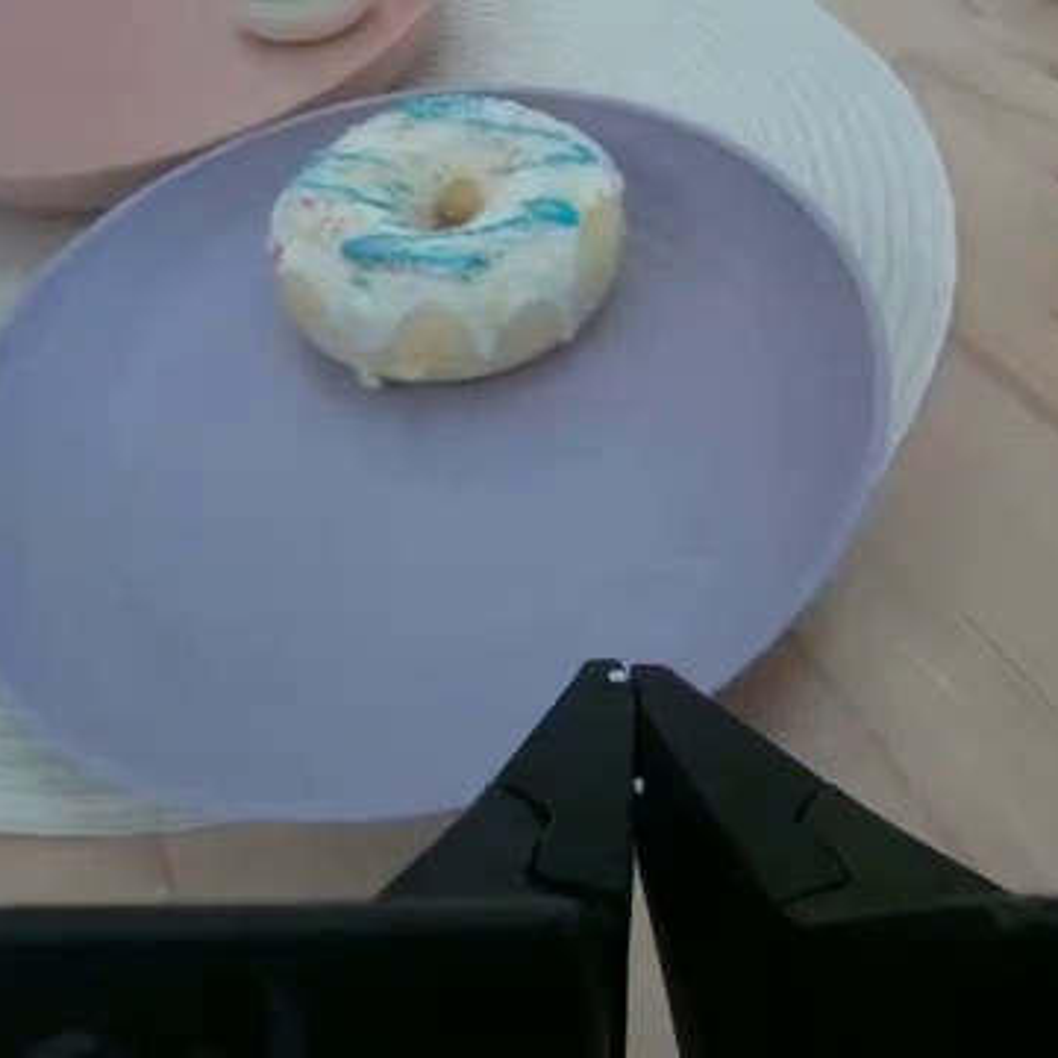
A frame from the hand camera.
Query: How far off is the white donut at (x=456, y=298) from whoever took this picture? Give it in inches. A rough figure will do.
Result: 8 inches.
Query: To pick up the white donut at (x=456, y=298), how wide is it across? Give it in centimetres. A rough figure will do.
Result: 8 centimetres.
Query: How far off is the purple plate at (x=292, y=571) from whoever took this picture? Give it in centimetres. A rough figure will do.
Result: 19 centimetres.
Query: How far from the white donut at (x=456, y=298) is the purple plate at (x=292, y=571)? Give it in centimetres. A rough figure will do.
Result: 7 centimetres.
